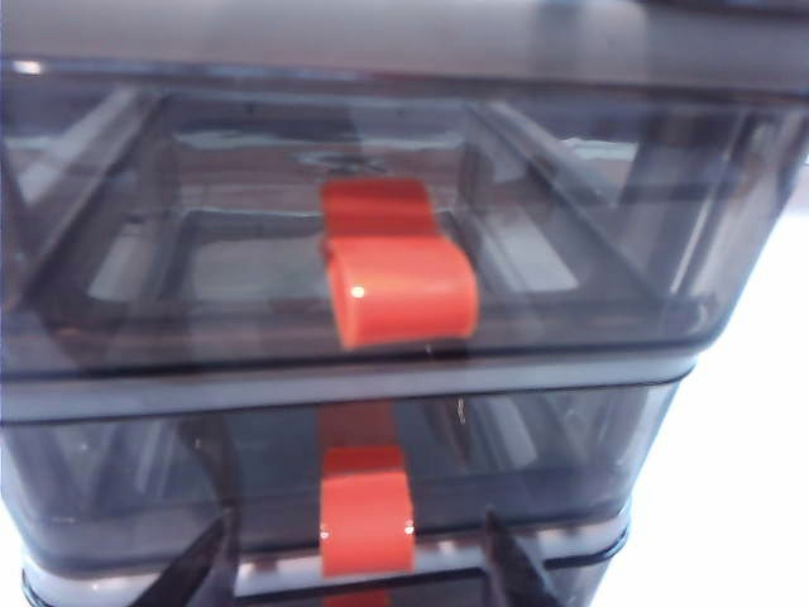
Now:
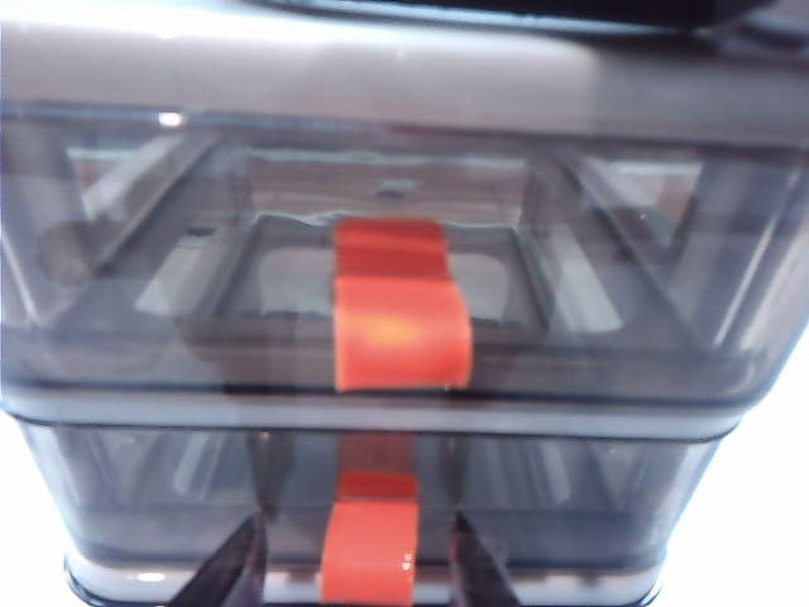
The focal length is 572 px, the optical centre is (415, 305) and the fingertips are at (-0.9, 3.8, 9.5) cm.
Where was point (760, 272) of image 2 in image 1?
[710, 220]
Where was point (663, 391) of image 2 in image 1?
[629, 333]
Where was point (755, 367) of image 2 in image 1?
[707, 310]
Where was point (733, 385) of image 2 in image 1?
[692, 326]
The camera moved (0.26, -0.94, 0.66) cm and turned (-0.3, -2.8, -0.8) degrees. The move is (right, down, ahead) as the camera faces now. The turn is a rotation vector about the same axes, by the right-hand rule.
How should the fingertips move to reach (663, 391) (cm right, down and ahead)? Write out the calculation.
Same point in image 1: (629, 333)
Lens distortion: small
With the camera's turn undone = (629, 333) rotated by (0.3, 2.8, 0.8) degrees = (661, 334)
Shift in y = 334 − 391 = -57 px
Pixels from centre = 334 − 305 = 29 px
Depth = (focal length × move down − pixels from centre × move ahead) ÷ shift = (572 × (-0.94) − 29 × 0.66) ÷ (-57) = (-537.68 − 19.14) ÷ (-57) = -556.82 ÷ (-57) = 9.8 cm
Right of the camera = (x − centre x) × depth ÷ focal length = (663 − 415) × 9.8 ÷ 572 = 4.2 cm
Down from the camera = (y − centre y) × depth ÷ focal length = (391 − 305) × 9.8 ÷ 572 = 1.5 cm
From the fingertips = (right, down, depth) − fingertips = (4.2, 1.5, 9.8) − (-0.9, 3.8, 9.5) = (5.1, -2.3, 0.3) cm
Is that point where the fingertips would close? no
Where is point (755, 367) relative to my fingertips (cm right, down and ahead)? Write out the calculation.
Same point in image 1: (707, 310)
Lens distortion: small
With the camera's turn undone = (707, 310) rotated by (0.3, 2.8, 0.8) degrees = (743, 311)
Shift in y = 311 − 367 = -56 px
Pixels from centre = 311 − 305 = 6 px
Depth = (focal length × move down − pixels from centre × move ahead) ÷ shift = (572 × (-0.94) − 6 × 0.66) ÷ (-56) = (-537.68 − 3.96) ÷ (-56) = -541.64 ÷ (-56) = 9.7 cm
Right of the camera = (x − centre x) × depth ÷ focal length = (755 − 415) × 9.7 ÷ 572 = 5.8 cm
Down from the camera = (y − centre y) × depth ÷ focal length = (367 − 305) × 9.7 ÷ 572 = 1.1 cm
From the fingertips = (right, down, depth) − fingertips = (5.8, 1.1, 9.7) − (-0.9, 3.8, 9.5) = (6.7, -2.7, 0.2) cm
Is that point where the fingertips would close? no
